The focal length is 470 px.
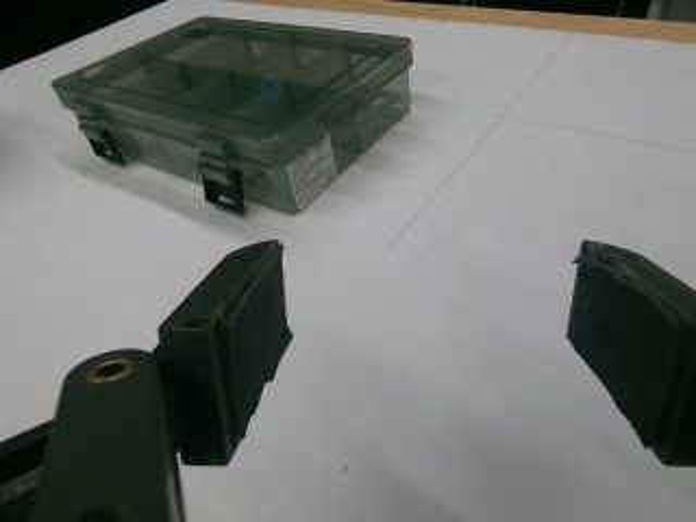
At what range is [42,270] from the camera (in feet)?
0.840

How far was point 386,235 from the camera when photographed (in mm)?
231

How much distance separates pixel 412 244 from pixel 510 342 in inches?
2.72

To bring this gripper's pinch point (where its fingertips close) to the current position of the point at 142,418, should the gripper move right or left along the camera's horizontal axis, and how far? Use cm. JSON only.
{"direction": "left", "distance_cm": 4.4}

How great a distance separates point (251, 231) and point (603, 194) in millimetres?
182

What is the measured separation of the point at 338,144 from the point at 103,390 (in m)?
0.215

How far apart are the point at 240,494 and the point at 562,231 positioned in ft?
0.566

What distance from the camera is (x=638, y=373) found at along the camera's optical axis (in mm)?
76

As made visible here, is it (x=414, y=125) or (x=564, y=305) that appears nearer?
(x=564, y=305)

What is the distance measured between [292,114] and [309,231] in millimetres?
59

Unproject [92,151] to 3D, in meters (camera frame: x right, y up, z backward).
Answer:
(-0.178, 0.077, -0.347)

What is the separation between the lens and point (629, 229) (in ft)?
0.686

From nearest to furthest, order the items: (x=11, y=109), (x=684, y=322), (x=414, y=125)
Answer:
(x=684, y=322), (x=414, y=125), (x=11, y=109)

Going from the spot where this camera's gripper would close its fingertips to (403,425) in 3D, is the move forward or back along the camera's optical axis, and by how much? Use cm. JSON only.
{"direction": "forward", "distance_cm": 5.0}

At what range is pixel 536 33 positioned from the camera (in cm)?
38.5

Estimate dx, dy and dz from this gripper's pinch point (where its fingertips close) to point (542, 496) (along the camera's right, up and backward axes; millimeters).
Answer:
(40, -65, -26)

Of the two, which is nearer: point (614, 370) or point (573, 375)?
point (614, 370)

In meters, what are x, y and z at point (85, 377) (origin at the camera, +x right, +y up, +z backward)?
(-0.036, -0.016, -0.068)

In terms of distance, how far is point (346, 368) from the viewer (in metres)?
0.181

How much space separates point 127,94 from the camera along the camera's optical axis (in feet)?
0.946

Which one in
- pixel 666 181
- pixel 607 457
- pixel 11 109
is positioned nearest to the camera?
pixel 607 457

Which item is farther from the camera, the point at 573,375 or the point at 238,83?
the point at 238,83

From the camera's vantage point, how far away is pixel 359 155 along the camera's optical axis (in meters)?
0.287

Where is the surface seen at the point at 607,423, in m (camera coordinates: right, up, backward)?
(0.086, -0.054, -0.149)

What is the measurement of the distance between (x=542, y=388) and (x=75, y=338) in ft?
0.643

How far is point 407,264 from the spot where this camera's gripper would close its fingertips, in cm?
10.5

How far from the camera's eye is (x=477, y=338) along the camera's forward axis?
0.181 m
